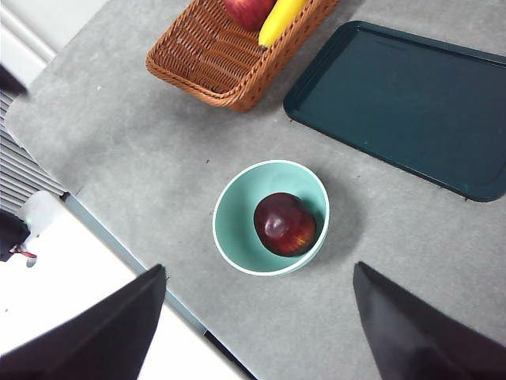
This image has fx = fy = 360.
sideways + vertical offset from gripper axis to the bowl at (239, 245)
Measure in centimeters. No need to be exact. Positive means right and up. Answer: [-2, -12]
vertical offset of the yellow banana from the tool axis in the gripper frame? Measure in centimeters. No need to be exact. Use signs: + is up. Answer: 10
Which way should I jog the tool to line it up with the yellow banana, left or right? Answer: right
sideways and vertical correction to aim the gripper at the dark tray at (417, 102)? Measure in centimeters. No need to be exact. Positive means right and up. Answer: [18, 2]
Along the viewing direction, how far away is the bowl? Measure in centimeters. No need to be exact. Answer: 38
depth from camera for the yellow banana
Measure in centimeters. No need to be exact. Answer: 46
